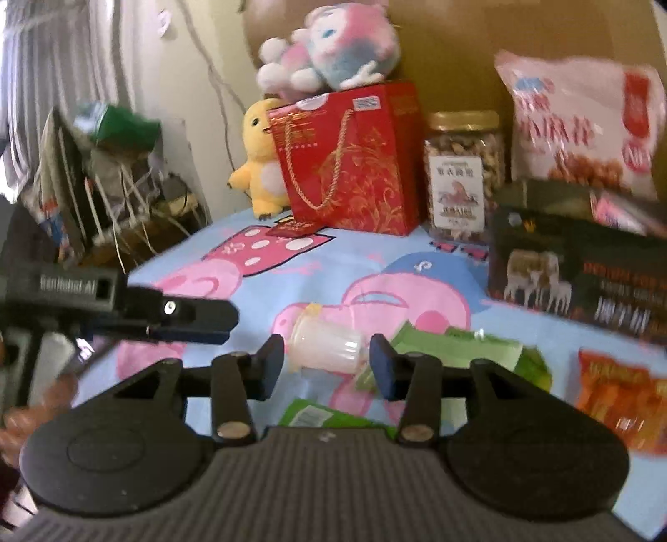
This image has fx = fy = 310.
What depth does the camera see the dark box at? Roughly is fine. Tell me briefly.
It's 17 cm away.

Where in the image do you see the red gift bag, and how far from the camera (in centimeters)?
(350, 163), 38 cm

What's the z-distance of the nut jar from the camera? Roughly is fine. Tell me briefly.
I'd say 30 cm.

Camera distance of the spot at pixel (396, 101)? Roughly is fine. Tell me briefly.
Around 32 cm.

